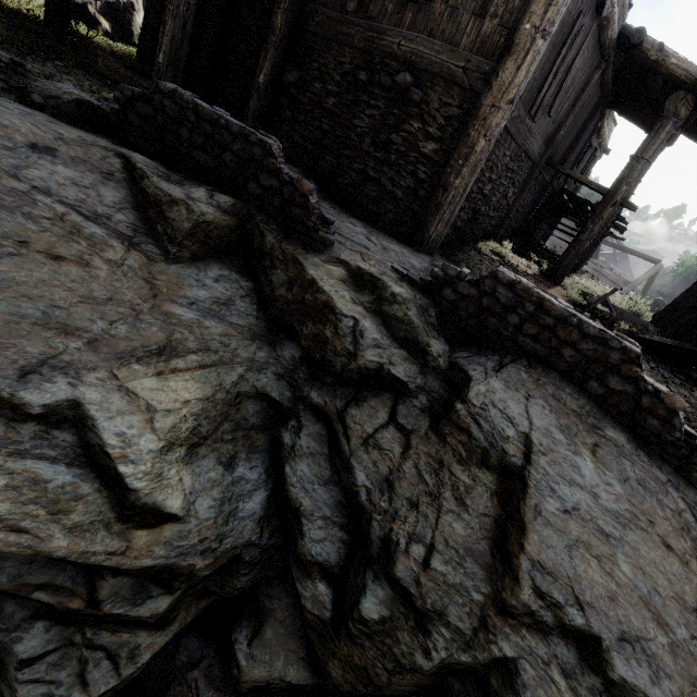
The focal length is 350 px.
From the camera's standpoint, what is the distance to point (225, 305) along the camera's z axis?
4062 mm

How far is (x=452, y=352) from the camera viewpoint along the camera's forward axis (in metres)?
4.47

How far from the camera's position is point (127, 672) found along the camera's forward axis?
3.16 m

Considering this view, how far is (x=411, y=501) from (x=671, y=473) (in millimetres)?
2877

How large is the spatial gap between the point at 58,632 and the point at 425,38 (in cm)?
892

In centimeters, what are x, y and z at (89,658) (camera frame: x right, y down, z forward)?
(-225, 269, 303)

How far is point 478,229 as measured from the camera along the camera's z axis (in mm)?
8961

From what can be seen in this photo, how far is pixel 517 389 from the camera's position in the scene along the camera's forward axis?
3967mm

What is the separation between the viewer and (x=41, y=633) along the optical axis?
2.89 meters

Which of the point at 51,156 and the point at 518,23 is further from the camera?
the point at 518,23

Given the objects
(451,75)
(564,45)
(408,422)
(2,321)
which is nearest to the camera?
(2,321)

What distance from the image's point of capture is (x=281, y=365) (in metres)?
4.31

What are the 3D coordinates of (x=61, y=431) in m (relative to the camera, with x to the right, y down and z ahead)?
(-2.23, 0.65, 2.71)

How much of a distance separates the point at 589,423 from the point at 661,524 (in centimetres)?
109

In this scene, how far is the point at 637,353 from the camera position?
374cm

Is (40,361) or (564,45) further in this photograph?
(564,45)

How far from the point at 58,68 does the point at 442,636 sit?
9385 millimetres

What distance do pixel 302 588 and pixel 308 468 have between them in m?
1.17

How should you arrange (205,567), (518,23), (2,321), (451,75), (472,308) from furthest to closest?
(451,75) > (518,23) > (472,308) > (205,567) > (2,321)

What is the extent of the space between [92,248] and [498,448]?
4.46 metres

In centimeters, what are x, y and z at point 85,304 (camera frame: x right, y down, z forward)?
(-227, -38, 301)

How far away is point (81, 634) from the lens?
3021mm

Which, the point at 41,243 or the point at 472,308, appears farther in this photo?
the point at 472,308
